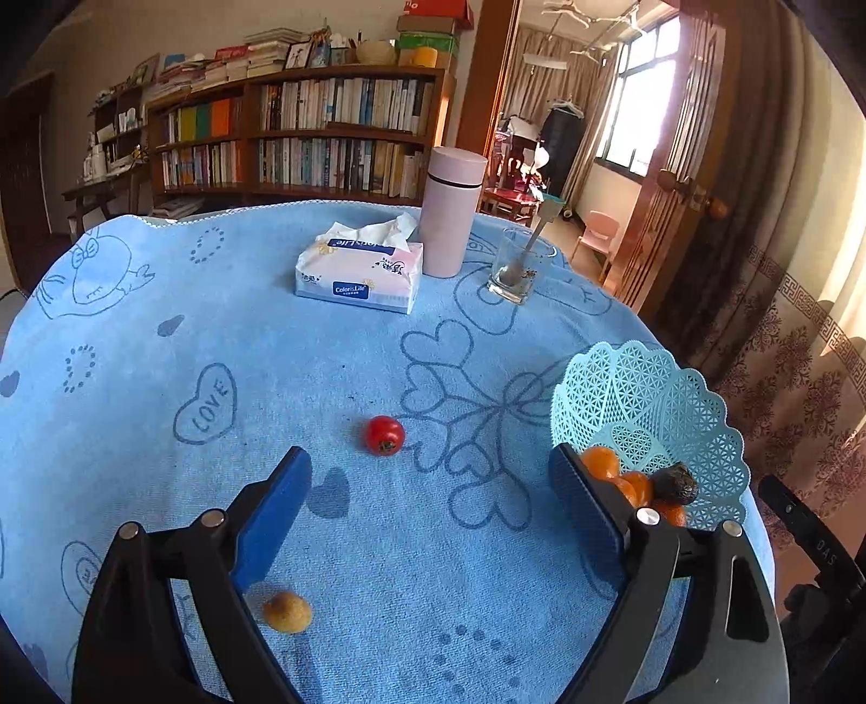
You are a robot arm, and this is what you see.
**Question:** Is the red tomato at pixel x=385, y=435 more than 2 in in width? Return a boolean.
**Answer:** false

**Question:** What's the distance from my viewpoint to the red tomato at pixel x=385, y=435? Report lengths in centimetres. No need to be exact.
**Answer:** 22

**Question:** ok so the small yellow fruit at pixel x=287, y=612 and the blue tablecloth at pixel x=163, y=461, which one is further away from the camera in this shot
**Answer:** blue tablecloth

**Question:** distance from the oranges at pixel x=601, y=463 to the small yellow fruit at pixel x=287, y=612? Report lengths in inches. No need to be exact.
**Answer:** 9

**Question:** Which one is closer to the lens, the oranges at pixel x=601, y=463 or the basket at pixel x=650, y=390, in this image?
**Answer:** oranges

